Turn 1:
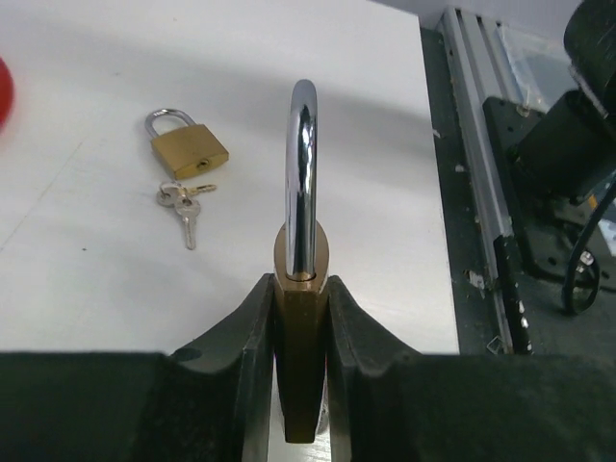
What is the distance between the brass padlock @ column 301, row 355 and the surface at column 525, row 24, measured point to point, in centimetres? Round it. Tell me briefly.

About 59 cm, straight-line.

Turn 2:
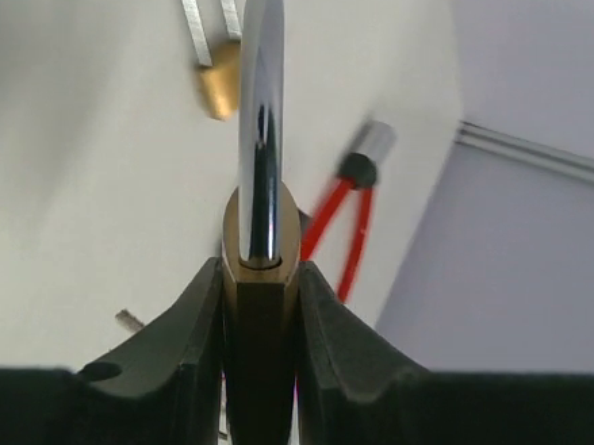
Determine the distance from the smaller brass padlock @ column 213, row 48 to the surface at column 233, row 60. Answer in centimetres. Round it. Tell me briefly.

~1 cm

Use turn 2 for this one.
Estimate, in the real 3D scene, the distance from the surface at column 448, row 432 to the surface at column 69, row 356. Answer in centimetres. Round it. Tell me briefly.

About 21 cm.

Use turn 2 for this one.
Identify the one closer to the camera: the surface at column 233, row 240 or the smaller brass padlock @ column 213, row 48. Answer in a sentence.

Pretty sure it's the surface at column 233, row 240.

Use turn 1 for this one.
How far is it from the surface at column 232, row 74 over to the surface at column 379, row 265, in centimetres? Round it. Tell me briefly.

Approximately 19 cm.

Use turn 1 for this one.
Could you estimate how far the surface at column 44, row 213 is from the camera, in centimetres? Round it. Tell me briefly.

Looks like 19 cm.

